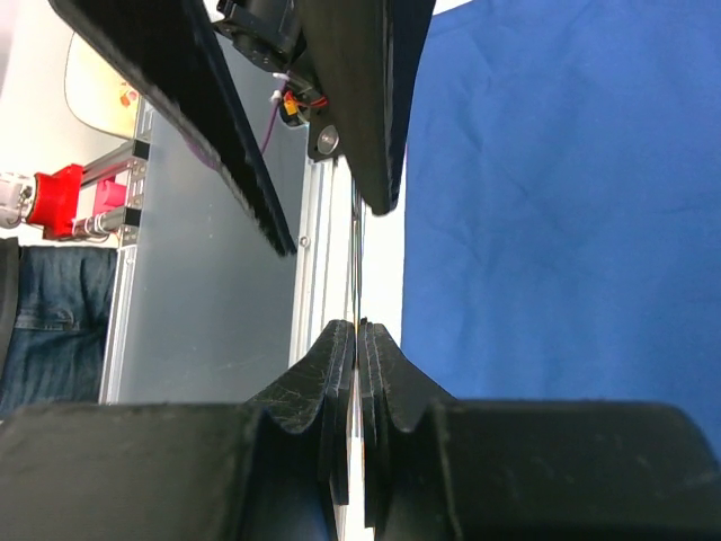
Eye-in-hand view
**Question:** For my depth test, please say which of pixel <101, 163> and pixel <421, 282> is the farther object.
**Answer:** The farther one is pixel <101, 163>.

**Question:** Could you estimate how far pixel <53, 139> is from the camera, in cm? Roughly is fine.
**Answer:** Around 180 cm.

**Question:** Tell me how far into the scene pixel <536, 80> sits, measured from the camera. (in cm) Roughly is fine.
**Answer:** Approximately 31 cm.

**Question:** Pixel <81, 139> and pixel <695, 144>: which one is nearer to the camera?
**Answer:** Pixel <695, 144>, I think.

